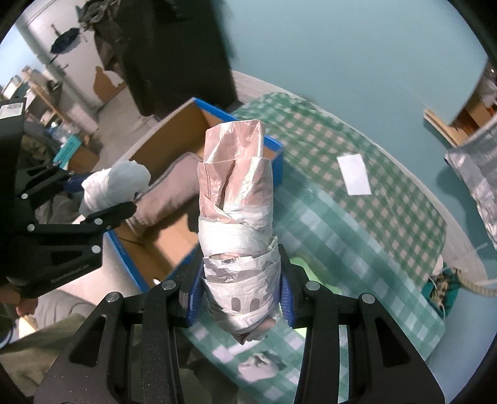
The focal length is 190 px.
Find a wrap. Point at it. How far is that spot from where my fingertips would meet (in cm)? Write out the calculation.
Where the fingertips would meet: at (242, 254), depth ≈ 12.9 cm
Wrap: at (242, 264), depth ≈ 7.5 cm
Ahead = object depth − fingertip depth = 7.5 − 12.9 = -5.4 cm
Right of the fingertips ≈ 0.0 cm
Down from the fingertips ≈ -1.1 cm
Distance = √(ahead² + right² + down²) = √((-5.4)² + 0.0² + (-1.1)²) = 5.5 cm
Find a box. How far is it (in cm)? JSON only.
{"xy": [151, 257], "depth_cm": 34.0}
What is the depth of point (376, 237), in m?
0.585
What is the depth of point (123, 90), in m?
1.959
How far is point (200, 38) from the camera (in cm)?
67.1
